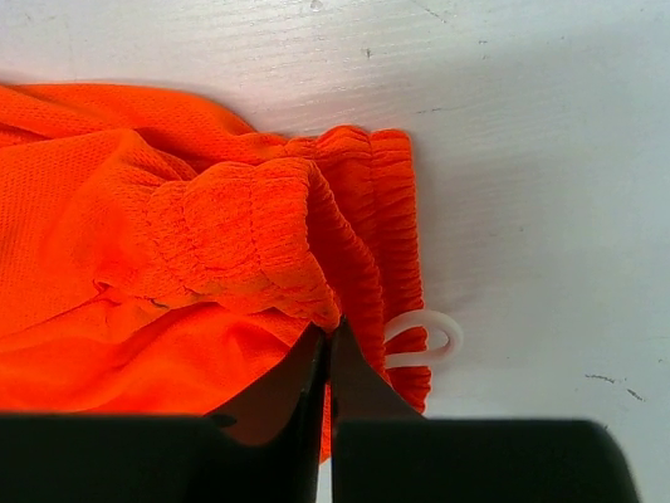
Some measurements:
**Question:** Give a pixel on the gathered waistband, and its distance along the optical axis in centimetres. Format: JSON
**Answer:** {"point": [376, 216], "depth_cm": 19}

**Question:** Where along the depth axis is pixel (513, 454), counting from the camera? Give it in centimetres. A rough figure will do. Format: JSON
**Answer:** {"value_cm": 3}

